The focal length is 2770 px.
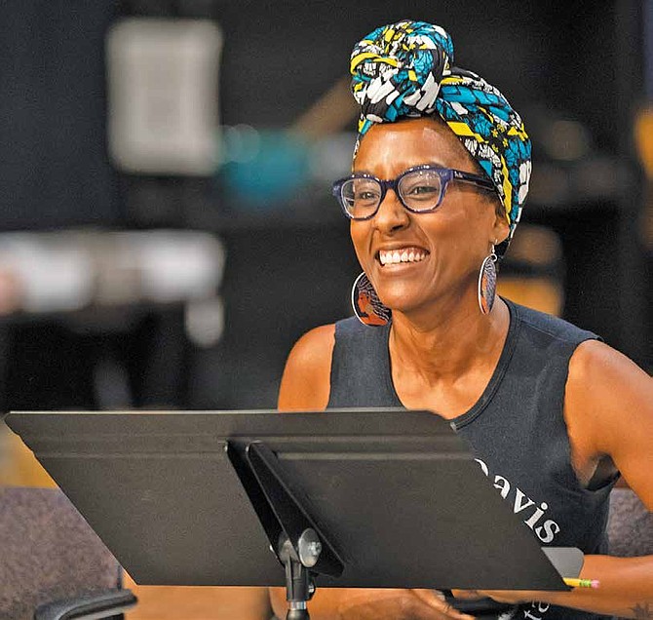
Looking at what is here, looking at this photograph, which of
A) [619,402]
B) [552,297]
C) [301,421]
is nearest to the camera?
[301,421]

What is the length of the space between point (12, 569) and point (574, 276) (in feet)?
13.6

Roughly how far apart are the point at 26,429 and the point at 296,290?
5984 millimetres

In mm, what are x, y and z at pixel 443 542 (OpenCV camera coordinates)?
(133, 264, 3145)

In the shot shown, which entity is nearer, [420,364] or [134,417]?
[134,417]

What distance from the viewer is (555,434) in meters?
3.91

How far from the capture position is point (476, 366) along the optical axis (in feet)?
13.4

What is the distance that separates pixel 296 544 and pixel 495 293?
0.94 metres

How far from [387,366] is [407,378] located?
0.04 meters

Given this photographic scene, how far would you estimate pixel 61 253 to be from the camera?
8.63m

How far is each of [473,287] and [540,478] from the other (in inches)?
12.3

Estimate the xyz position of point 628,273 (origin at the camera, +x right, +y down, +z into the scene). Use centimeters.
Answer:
(88, -11, 807)

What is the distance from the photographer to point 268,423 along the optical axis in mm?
3045

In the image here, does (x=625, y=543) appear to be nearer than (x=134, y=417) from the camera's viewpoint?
No

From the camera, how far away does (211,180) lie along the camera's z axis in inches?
341

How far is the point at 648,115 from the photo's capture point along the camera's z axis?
7.93 m

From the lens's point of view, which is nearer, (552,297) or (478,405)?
(478,405)

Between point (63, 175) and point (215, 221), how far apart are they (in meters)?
0.53

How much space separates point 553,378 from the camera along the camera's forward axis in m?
3.93

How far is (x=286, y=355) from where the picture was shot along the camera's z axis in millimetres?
9289

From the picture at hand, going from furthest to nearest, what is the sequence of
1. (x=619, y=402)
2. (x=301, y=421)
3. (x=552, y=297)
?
(x=552, y=297) → (x=619, y=402) → (x=301, y=421)

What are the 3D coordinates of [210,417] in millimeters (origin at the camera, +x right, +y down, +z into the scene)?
(-130, 120, 3086)

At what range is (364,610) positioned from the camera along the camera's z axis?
12.8 feet
